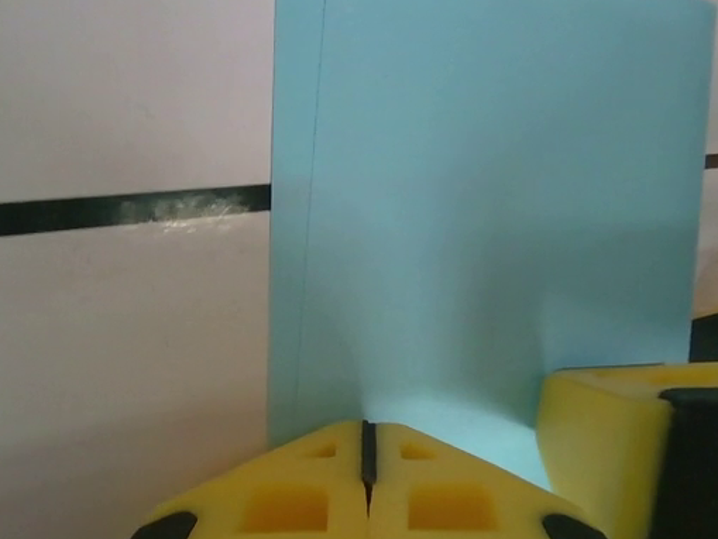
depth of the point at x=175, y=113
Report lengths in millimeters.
Roughly 74 mm from the viewpoint.
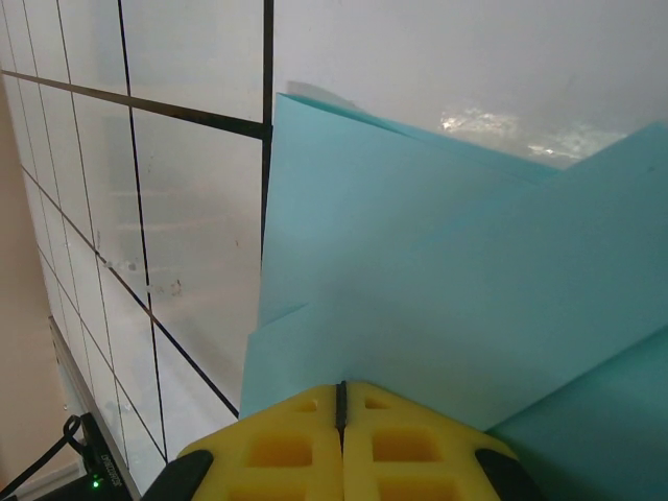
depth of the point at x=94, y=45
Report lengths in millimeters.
Roughly 186 mm from the viewpoint.
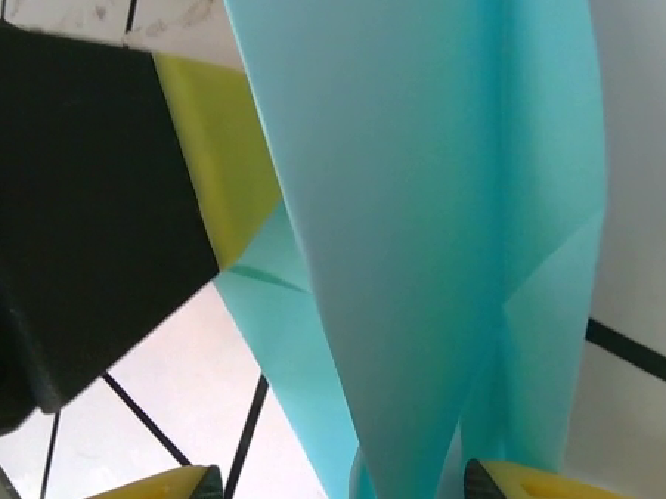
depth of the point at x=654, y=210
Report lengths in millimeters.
Roughly 97 mm from the viewpoint.
